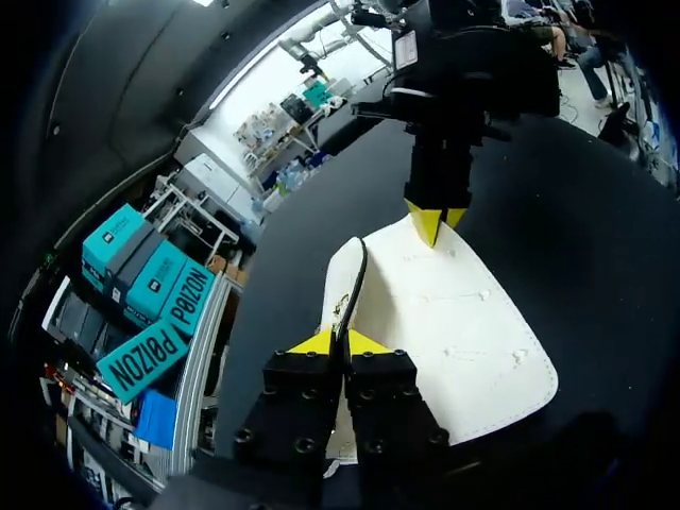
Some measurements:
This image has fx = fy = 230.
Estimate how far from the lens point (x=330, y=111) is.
5.9 ft
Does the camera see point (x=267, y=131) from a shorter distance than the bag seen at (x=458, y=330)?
no
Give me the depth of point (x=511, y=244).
0.5 ft
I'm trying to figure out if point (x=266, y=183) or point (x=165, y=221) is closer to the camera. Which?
point (x=165, y=221)
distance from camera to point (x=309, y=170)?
14.6 ft
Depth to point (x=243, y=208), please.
14.6 ft
